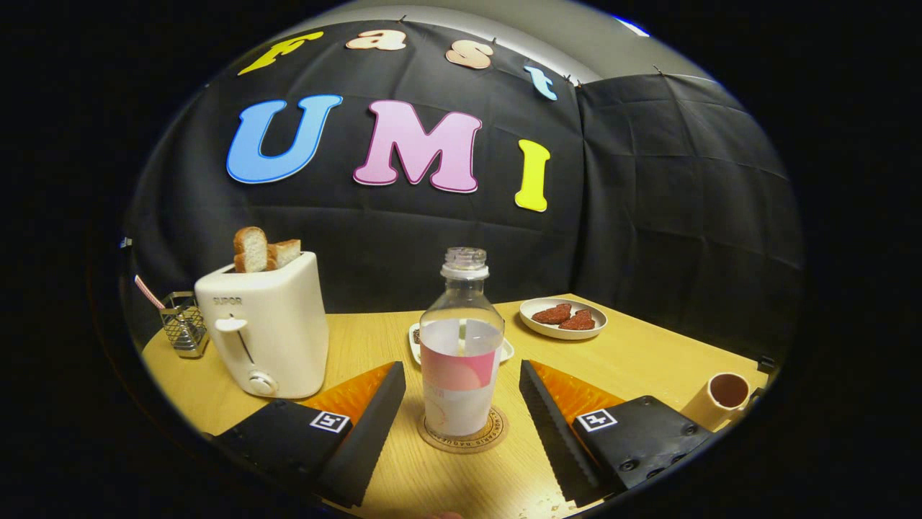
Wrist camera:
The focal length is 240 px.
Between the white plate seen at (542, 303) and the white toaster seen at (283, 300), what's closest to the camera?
The white toaster is nearer.

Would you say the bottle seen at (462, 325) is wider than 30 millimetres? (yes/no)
yes

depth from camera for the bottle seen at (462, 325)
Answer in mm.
Somewhere near 144 millimetres.

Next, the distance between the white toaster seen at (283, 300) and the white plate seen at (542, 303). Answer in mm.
About 566 millimetres.

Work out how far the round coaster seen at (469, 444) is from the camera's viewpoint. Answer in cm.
16.2 centimetres, roughly.

